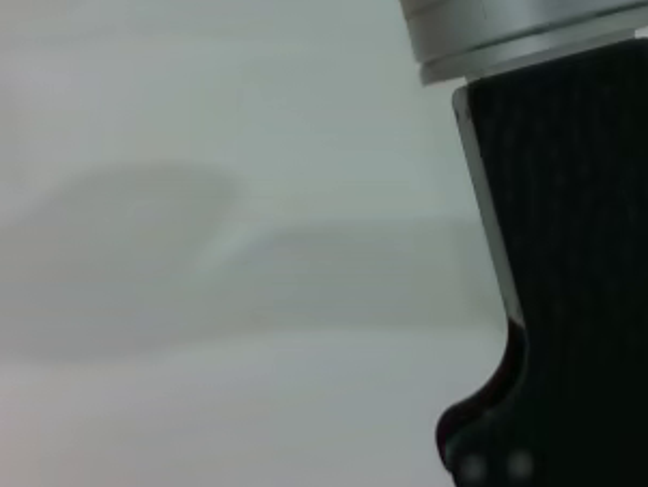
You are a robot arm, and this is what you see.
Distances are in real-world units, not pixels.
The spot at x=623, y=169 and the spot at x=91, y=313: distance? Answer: 26.9 cm
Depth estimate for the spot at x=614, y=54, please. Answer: 26.1 cm
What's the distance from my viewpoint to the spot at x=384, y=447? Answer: 41.6 cm
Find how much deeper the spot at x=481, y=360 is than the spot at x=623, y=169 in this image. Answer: 18.1 cm
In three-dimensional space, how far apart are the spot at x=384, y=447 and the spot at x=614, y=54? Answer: 19.1 cm
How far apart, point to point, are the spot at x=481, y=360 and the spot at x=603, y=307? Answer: 18.2 cm
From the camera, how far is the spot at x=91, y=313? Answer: 48.5 cm
